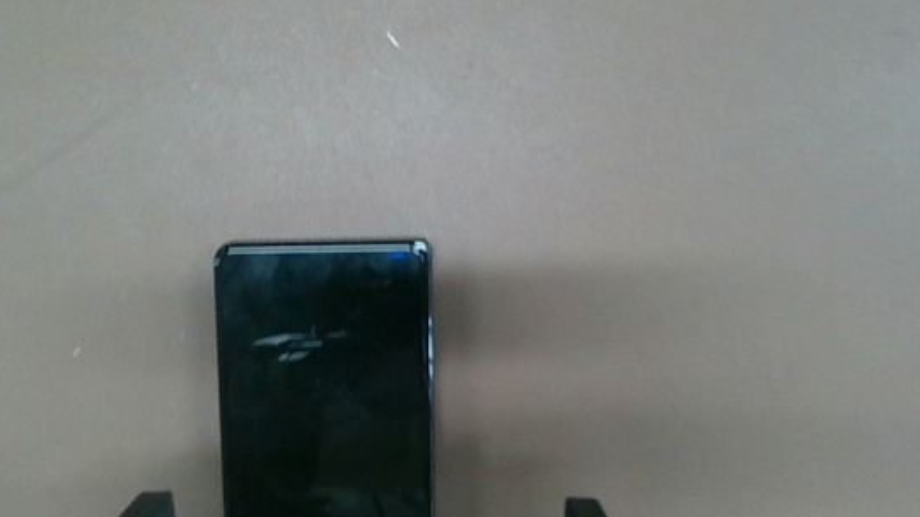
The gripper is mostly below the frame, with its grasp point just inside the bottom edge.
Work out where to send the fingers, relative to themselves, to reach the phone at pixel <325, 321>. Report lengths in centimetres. Getting the fingertips onto the phone at pixel <325, 321> requires moving 1.7 centimeters to the left, 4.1 centimeters up and 4.0 centimeters forward.
